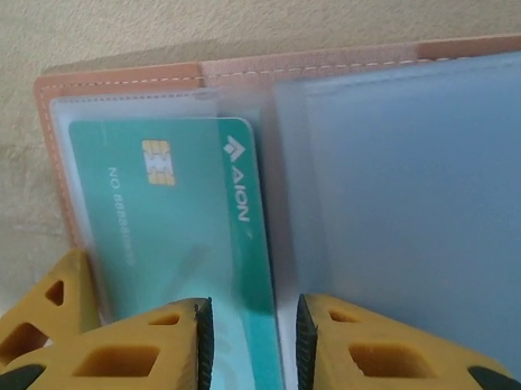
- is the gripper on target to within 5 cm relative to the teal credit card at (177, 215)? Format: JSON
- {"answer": true}
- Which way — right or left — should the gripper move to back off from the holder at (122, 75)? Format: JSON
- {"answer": "right"}
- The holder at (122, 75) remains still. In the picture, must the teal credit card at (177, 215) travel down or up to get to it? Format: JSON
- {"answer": "up"}
